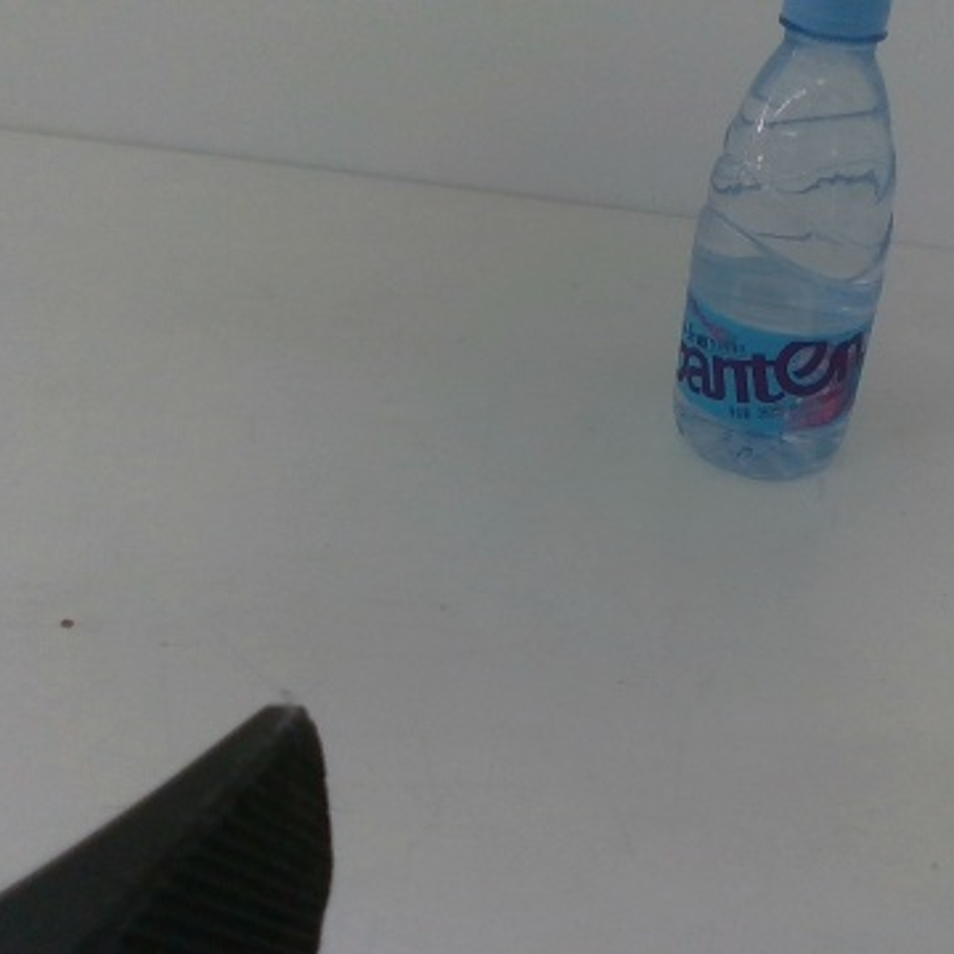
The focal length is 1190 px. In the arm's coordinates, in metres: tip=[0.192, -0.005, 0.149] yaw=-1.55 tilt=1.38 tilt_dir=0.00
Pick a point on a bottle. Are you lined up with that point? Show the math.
Bottle: at (793, 229)
Where the gripper would land, going straight down: below the picture
Gap right in the picture: about 0.050 m
Gap up in the picture: about 0.287 m
Picture right, in the arm's axes = (cos(yaw), sin(yaw)) = (cos(-1.55), sin(-1.55)) = (0.021, -1.000)
Picture up, in the arm's axes = (-sin(yaw), cos(yaw)) = (1.000, 0.021)
Move = gap right * picture right + gap up * picture up = 0.050 * (0.021, -1.000) + 0.287 * (1.000, 0.021) = (0.288, -0.044) m
Goal = tip + move = (0.192, -0.005) + (0.288, -0.044) = (0.480, -0.049) m
Length of the move = sqrt(0.288^2 + (-0.044)^2) = 0.291 m
Lined up (within 0.02 m)? 0.291 >= 0.02, so no
